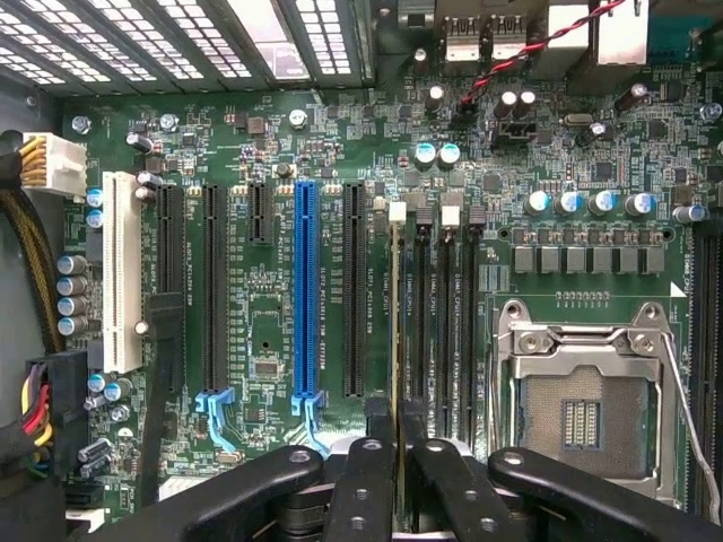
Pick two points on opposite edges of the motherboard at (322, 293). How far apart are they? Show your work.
Actual span ≈ 26.4 cm
Edge pixels: (87, 299), (690, 284)
Apparent span = sqrt((690 - 87)^2 + (299 - 284)^2) = 603 px
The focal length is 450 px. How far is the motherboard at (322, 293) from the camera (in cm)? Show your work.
Depth = focal length * actual span / apparent span = 450 * 26.4 / 603 = 19.7 cm
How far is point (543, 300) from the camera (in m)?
0.187
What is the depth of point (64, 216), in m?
0.204
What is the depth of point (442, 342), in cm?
18.8
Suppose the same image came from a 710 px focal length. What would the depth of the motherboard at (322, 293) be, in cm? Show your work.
Depth = focal length * actual span / apparent span = 710 * 26.4 / 603 = 31.1 cm
